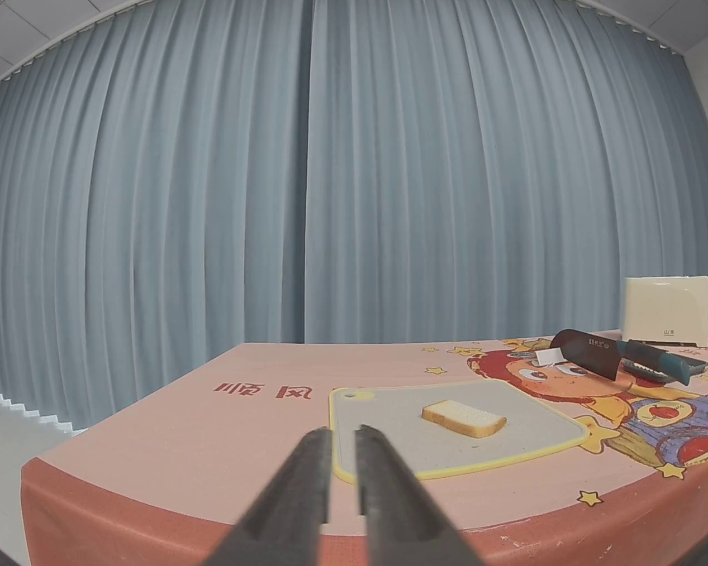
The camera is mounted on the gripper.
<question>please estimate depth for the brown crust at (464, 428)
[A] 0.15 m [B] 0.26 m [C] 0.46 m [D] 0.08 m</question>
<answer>B</answer>
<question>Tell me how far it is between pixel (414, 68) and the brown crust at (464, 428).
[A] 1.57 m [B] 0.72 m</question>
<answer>A</answer>
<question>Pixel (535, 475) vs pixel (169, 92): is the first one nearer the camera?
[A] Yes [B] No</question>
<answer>A</answer>
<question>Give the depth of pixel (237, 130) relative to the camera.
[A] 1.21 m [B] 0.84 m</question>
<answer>A</answer>
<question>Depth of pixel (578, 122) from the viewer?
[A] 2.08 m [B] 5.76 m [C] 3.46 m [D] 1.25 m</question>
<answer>D</answer>
